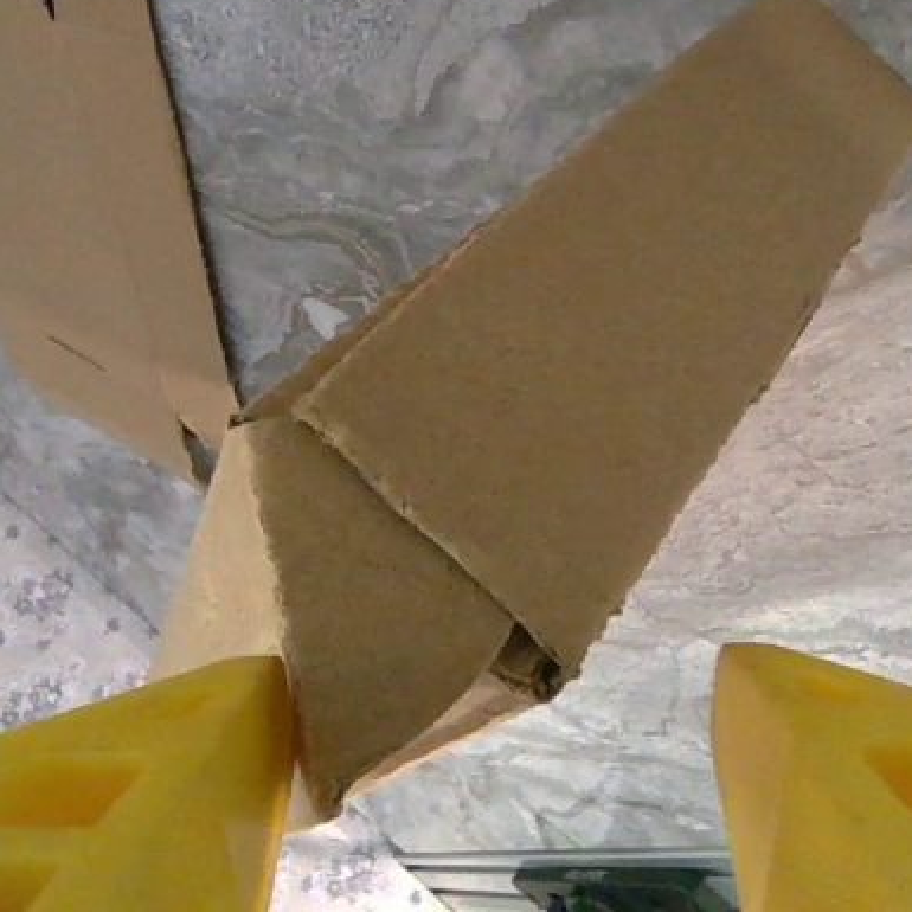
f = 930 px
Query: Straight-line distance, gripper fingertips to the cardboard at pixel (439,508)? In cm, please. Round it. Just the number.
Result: 2
